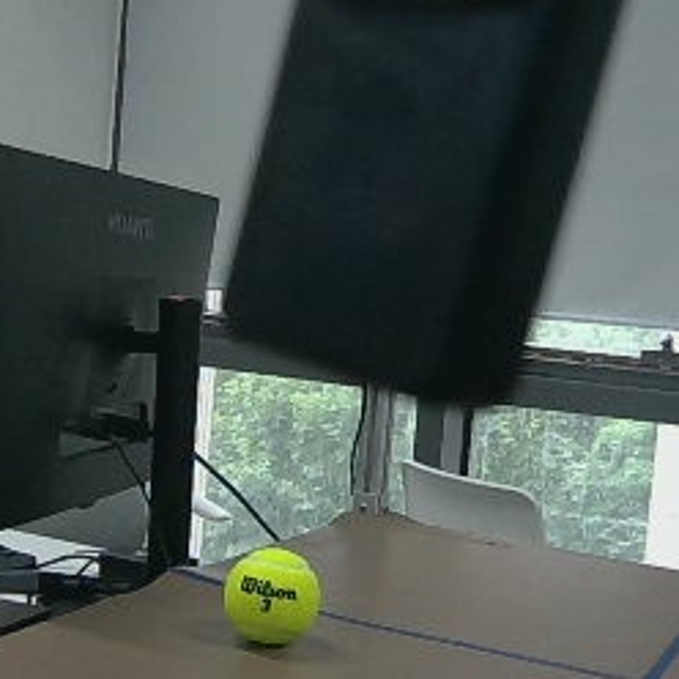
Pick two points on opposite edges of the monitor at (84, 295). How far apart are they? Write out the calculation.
Physical size ≈ 31.2 cm
Edge pixels: (53, 512), (102, 171)
Size in the image = √((102 - 53)² + (512 - 171)²) = 345 px
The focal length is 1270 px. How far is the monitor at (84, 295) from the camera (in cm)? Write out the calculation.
Distance from the camera = focal length · physical size / size in the image = 1270 · 31.2 / 345 = 114.9 cm
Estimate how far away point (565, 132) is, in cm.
13.1
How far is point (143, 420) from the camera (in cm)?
129.8
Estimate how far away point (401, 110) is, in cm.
12.4
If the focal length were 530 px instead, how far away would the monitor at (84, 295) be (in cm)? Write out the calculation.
Distance from the camera = focal length · physical size / size in the image = 530 · 31.2 / 345 = 47.9 cm
